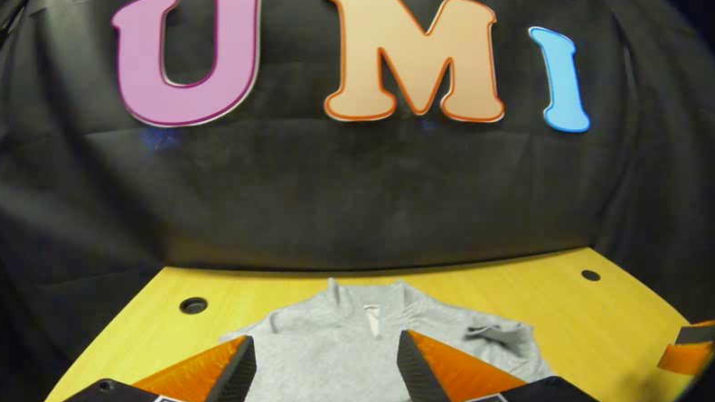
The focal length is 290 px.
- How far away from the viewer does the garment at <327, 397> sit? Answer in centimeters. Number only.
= 21.8
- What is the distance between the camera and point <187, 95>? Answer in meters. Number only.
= 0.371
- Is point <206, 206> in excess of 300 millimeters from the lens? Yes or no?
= yes
